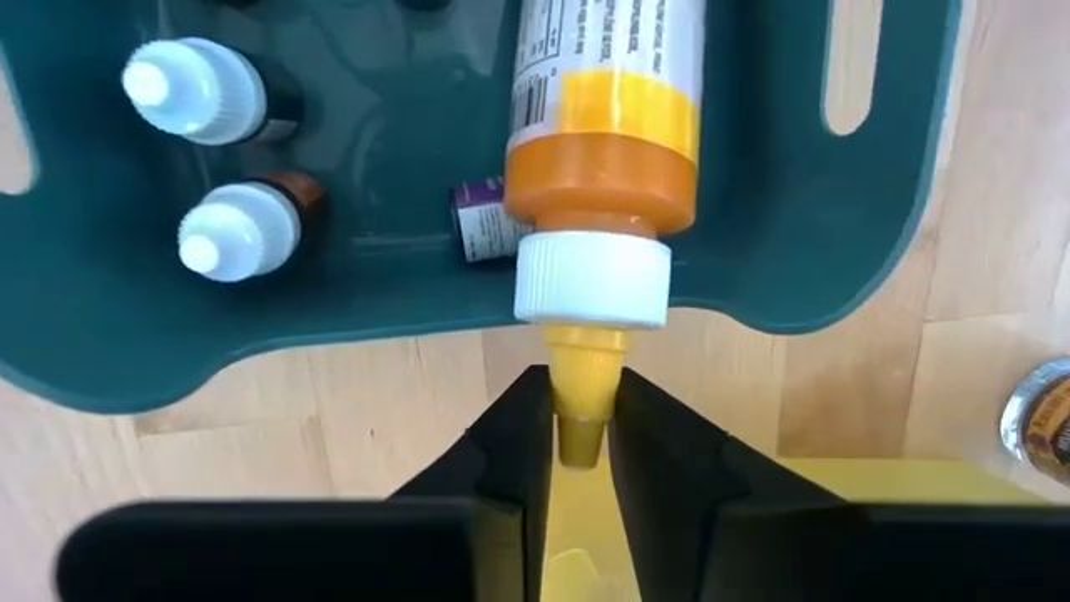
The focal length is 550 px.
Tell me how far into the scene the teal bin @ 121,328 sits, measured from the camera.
9.4 cm
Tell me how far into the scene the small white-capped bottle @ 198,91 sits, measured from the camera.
8.8 cm
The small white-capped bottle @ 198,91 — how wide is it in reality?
1.8 cm
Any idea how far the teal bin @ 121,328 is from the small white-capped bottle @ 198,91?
4.3 cm
